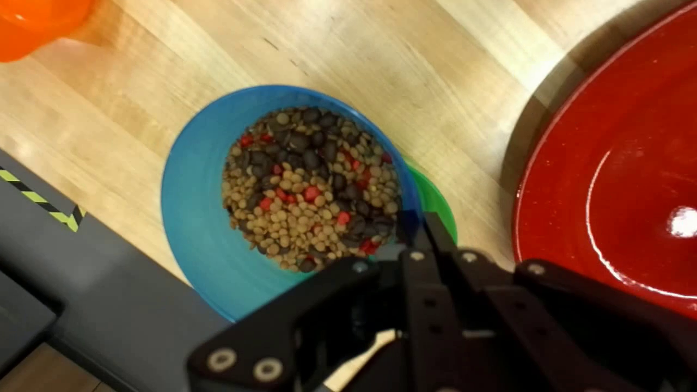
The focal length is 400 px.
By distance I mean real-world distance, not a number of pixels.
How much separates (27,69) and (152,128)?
0.101 meters

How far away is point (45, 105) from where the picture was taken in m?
0.308

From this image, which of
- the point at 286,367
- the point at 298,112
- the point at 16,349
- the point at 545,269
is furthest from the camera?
the point at 16,349

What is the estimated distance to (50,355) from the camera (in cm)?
235.5

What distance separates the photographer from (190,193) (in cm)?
21.1

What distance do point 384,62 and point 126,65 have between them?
0.599ft

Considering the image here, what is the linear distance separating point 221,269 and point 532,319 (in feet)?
0.569

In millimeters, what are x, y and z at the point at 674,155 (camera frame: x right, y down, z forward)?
(192, -25, 236)

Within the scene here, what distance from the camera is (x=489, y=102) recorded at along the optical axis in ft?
0.809

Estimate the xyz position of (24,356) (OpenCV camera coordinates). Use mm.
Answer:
(-1840, 901, 2263)

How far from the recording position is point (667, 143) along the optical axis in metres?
0.234

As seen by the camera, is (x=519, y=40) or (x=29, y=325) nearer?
(x=519, y=40)

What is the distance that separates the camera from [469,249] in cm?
13.0

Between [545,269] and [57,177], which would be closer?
[545,269]

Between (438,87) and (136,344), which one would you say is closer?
(438,87)

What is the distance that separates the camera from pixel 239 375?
0.080 metres

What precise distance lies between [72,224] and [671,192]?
7.368 feet

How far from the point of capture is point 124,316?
7.030ft

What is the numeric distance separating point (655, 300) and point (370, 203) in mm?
224

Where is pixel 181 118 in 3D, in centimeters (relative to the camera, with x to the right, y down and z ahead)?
(-12.3, -5.7, 29.2)

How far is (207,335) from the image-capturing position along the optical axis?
208.2 centimetres

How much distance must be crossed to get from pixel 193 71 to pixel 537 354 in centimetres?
27.0

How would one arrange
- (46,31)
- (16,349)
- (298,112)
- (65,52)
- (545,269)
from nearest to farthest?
1. (545,269)
2. (298,112)
3. (46,31)
4. (65,52)
5. (16,349)
